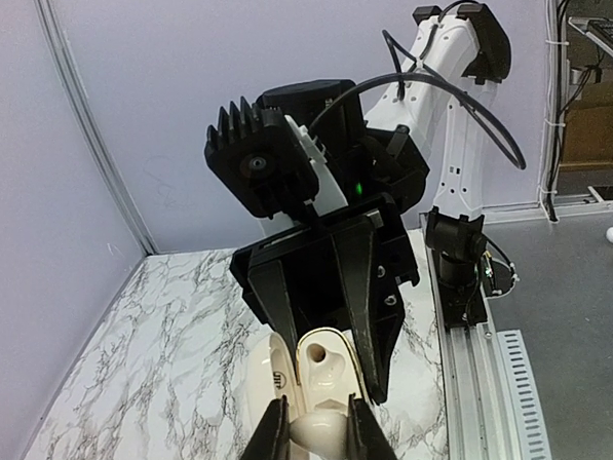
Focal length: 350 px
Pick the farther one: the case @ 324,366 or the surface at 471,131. surface at 471,131
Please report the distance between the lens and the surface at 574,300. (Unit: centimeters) 44.0
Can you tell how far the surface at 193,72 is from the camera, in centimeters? 63.7
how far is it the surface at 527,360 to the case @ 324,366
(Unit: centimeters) 42.6
